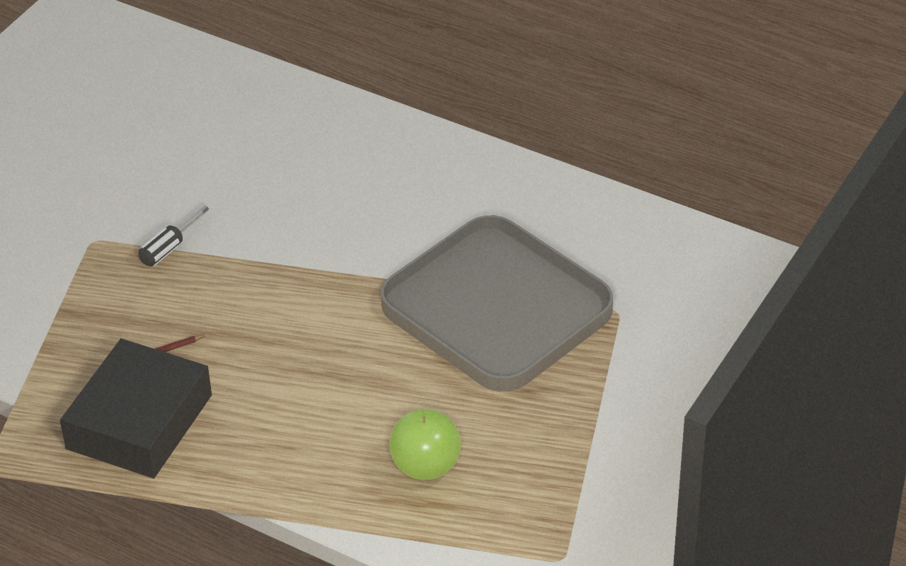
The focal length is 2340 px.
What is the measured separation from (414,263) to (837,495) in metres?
0.538

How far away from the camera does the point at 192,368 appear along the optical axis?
249.8cm

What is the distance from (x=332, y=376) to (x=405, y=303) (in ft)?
0.438

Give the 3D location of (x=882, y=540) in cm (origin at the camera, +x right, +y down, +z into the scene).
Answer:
(52.7, 31.7, 286.9)

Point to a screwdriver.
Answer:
(166,240)

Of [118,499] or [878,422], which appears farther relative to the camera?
[118,499]

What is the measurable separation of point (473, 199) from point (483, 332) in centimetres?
22.2

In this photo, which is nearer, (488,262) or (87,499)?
(488,262)

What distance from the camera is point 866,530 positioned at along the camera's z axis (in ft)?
9.027

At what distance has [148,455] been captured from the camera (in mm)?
2426

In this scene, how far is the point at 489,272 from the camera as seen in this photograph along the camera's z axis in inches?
104.68

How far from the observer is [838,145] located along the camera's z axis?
380.9 cm

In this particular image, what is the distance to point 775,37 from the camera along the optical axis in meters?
4.013

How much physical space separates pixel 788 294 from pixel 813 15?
82.15 inches

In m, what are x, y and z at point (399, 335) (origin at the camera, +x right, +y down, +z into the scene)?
(-0.059, 0.059, 2.594)

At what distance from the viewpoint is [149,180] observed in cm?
278.8

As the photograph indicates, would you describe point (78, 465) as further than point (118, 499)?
No

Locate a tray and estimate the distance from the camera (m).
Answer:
(497,302), 2.624 m

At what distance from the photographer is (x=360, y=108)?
287.4cm
